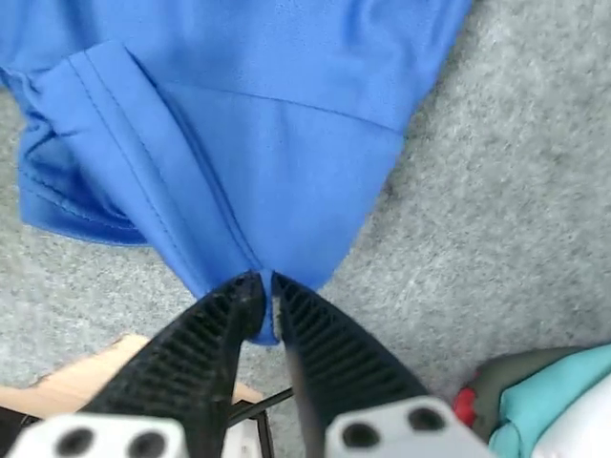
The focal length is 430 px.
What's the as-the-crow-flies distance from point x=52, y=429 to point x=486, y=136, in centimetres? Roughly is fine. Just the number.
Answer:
18
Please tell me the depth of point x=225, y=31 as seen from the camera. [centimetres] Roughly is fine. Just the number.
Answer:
16
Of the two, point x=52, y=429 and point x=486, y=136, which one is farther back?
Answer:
point x=486, y=136
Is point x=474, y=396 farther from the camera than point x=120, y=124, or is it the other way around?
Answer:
point x=474, y=396
